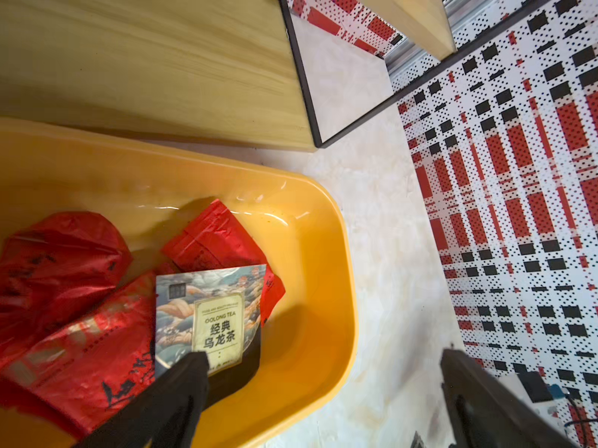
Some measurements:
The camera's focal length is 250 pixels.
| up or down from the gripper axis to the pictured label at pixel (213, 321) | down |
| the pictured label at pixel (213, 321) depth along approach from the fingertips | 2.5 in |
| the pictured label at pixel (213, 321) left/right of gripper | left |
